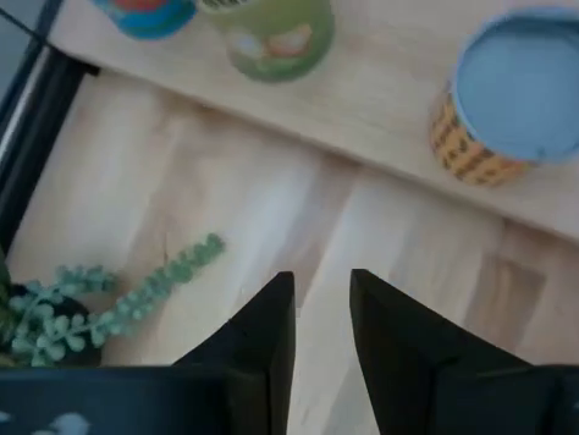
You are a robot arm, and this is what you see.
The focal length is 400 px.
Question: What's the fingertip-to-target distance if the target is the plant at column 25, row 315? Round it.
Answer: 8 inches

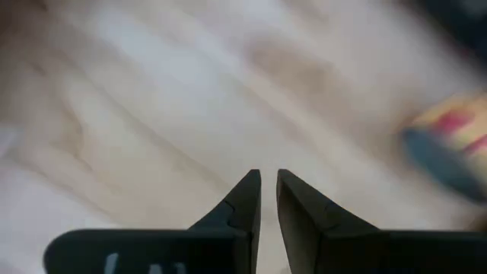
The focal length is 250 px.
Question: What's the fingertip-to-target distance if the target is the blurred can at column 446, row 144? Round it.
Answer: 6 inches

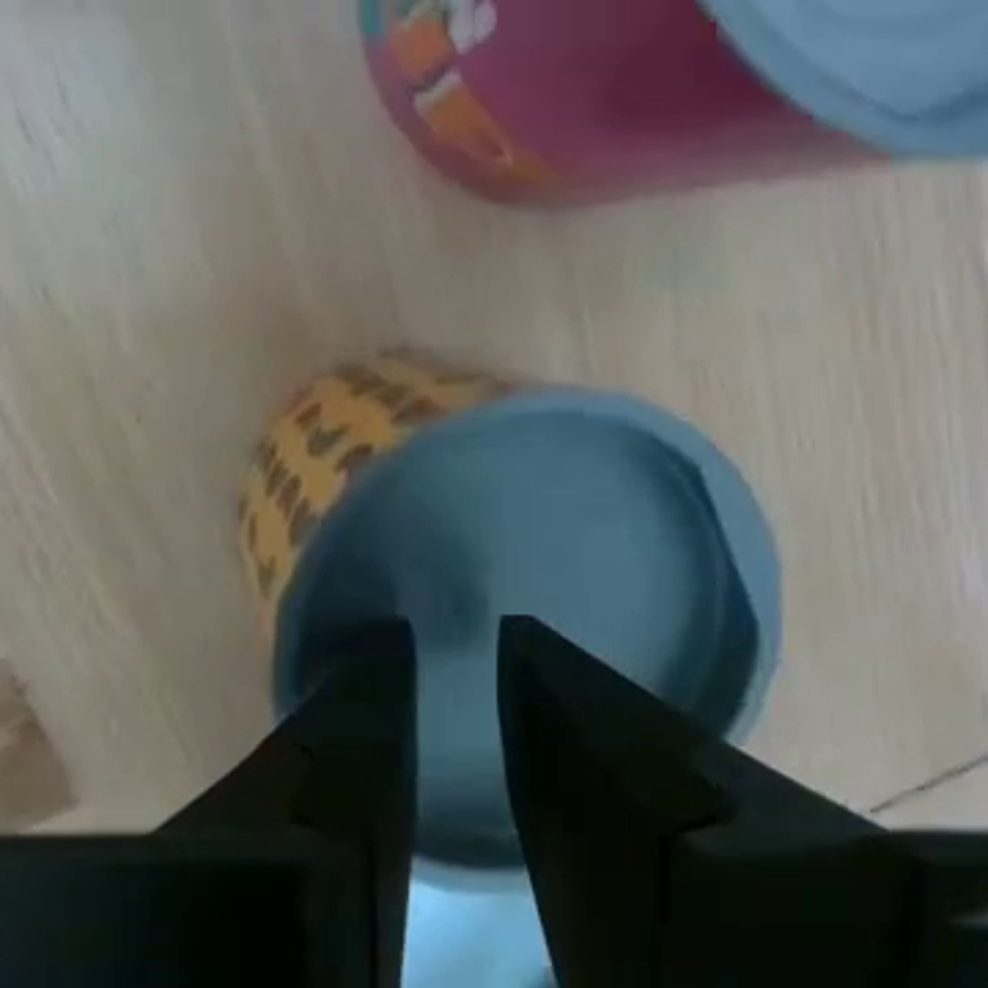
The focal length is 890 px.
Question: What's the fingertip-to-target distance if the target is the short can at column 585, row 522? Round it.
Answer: 1 inch

